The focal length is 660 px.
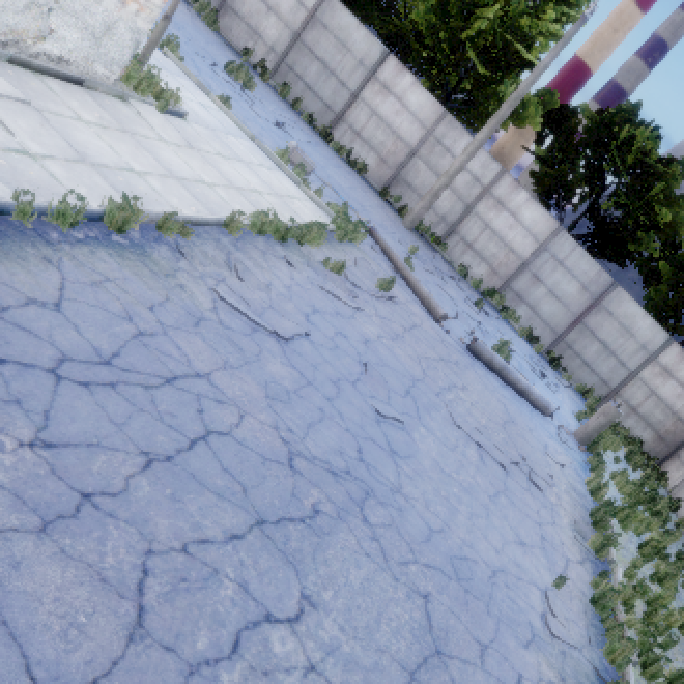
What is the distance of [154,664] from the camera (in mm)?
4154

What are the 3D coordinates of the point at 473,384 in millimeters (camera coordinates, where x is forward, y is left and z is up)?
(14541, -2977, -993)

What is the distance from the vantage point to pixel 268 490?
21.1 feet

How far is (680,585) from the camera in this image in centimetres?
1363

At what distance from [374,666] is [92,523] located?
254 cm

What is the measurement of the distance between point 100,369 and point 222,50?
2093 centimetres

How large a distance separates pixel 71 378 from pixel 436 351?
9.60 meters

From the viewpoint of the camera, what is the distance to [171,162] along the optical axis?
1198 centimetres

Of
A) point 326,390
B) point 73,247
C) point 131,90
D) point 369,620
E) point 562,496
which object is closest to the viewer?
point 369,620

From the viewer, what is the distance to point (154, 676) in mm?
4081

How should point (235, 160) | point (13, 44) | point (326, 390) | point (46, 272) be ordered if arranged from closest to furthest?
1. point (46, 272)
2. point (326, 390)
3. point (13, 44)
4. point (235, 160)

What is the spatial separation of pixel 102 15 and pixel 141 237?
4.44 m

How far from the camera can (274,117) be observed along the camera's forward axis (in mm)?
22073

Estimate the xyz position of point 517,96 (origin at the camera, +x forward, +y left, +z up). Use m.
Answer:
(22.45, -5.86, 7.87)

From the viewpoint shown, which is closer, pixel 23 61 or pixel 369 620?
pixel 369 620

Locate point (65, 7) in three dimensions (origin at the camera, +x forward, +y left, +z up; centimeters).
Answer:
(1081, 377, 458)

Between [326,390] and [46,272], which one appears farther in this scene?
[326,390]

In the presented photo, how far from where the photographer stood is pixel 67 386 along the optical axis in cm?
580

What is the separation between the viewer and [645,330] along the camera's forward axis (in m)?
23.5

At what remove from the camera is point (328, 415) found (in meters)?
8.54

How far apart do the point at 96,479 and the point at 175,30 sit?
62.5ft

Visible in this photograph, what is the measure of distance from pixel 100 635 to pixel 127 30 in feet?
34.5

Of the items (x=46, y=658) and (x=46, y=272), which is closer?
(x=46, y=658)
